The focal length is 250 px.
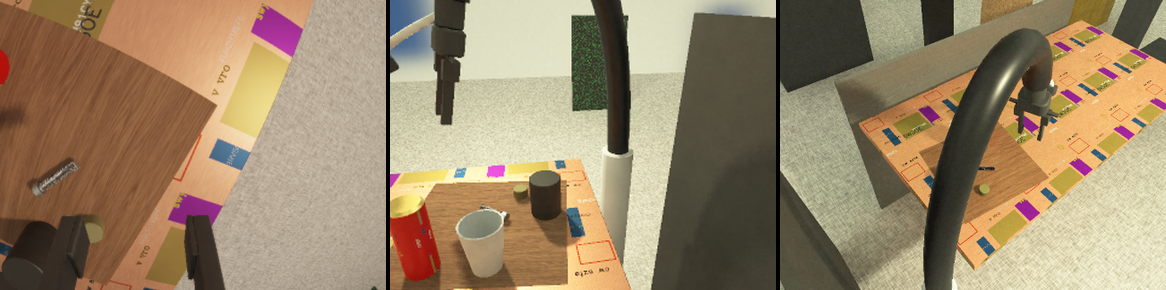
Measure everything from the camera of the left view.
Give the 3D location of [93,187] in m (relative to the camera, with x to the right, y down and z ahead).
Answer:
(-0.123, 0.052, 0.293)

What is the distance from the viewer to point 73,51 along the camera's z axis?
246 mm

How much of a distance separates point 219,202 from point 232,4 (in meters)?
0.250

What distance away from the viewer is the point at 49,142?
0.267 m

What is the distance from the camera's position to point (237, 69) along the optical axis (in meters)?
0.288

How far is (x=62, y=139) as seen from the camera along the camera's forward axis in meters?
0.270

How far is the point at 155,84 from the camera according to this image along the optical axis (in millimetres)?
275

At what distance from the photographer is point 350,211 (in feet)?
4.600

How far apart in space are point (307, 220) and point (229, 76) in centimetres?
132.8

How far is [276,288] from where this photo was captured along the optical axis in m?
1.474

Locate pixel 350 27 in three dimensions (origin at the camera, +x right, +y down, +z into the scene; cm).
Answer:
(83.2, -63.5, 107.1)

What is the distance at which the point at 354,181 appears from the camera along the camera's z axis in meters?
1.337

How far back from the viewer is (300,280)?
150.3 cm

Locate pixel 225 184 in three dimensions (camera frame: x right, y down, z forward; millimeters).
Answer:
(42, 51, 326)
